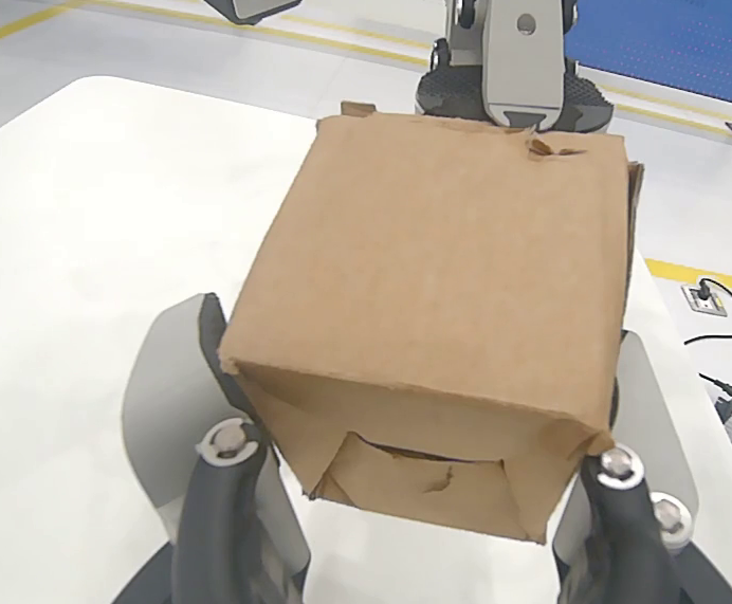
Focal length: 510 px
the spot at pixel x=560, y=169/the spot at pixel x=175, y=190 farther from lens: The spot at pixel x=175, y=190.
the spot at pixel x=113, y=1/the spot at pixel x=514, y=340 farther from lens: The spot at pixel x=113, y=1.
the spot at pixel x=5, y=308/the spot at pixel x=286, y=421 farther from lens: The spot at pixel x=5, y=308.
